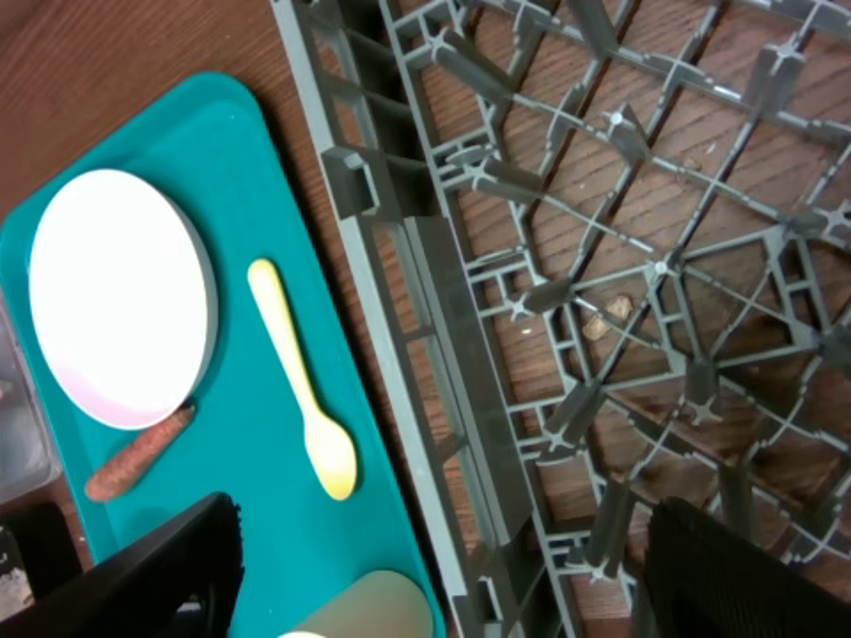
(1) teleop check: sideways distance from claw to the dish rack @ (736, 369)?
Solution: Right by 13.4cm.
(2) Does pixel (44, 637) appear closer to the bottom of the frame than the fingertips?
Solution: Yes.
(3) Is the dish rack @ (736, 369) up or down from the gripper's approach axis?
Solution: Down.
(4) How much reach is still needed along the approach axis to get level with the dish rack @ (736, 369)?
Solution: About 15.7cm.
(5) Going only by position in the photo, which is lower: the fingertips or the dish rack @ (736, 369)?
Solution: The fingertips.
